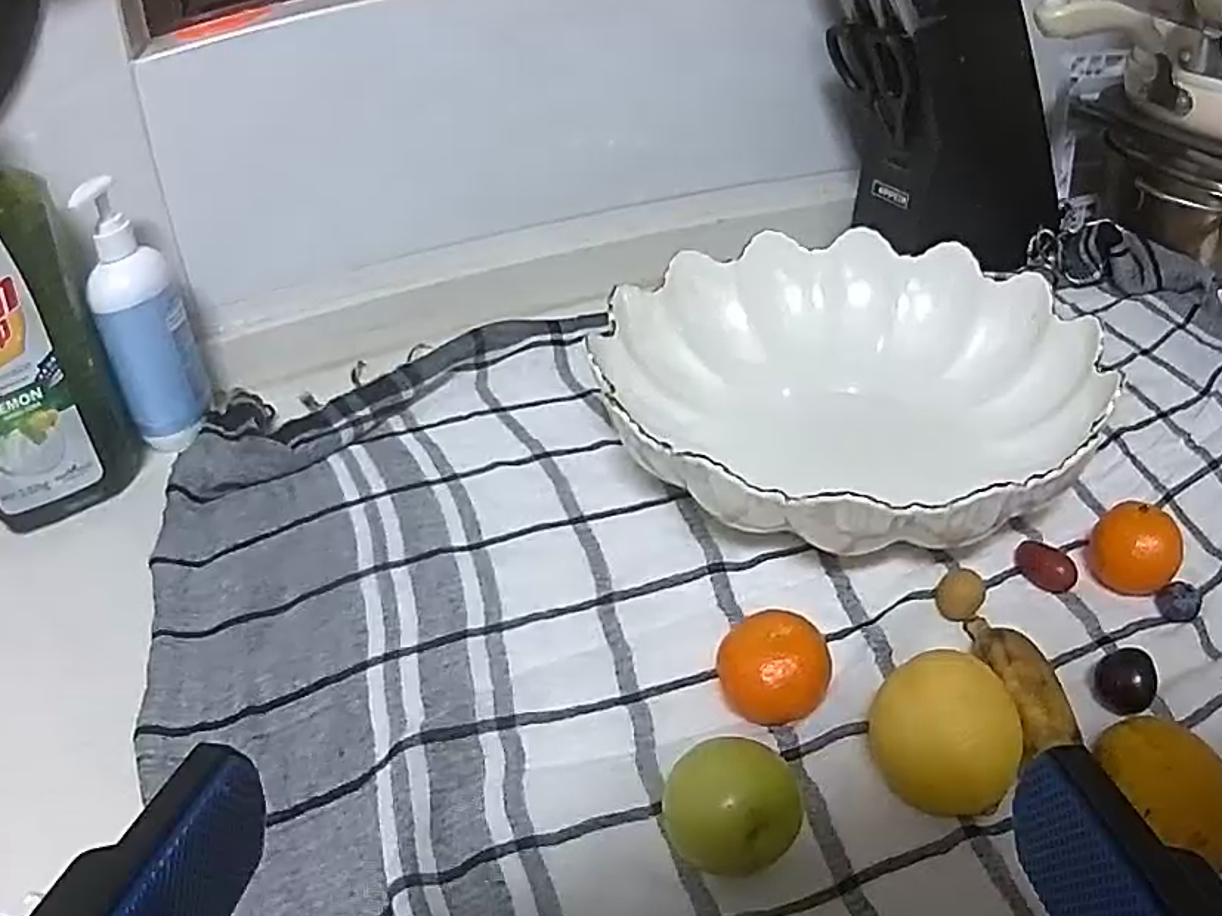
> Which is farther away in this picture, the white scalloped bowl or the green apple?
the white scalloped bowl
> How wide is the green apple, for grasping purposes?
roughly 4.8 cm
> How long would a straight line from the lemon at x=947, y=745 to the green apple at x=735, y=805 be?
roughly 7.6 cm
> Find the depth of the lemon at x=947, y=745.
roughly 29.1 cm
